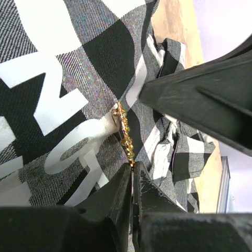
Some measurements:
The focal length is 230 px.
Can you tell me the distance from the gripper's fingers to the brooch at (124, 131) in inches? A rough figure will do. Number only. 1
